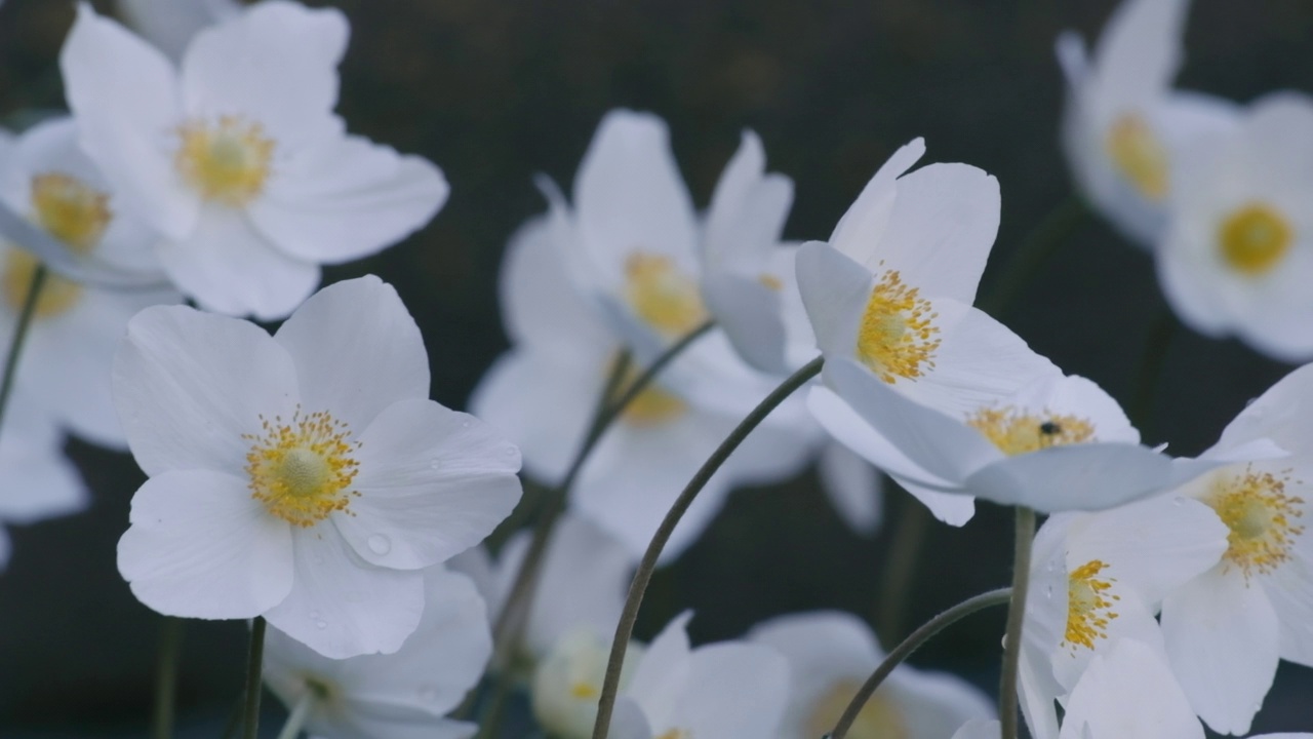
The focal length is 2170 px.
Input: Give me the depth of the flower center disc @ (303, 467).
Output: about 12.3 inches
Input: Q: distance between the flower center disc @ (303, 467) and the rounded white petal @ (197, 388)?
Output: about 0.7 inches
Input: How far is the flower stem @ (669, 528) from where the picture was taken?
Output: about 11.5 inches
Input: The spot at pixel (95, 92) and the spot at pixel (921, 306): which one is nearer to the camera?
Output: the spot at pixel (921, 306)
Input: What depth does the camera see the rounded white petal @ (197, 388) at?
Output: about 12.1 inches
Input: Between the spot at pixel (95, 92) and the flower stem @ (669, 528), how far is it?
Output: about 6.8 inches
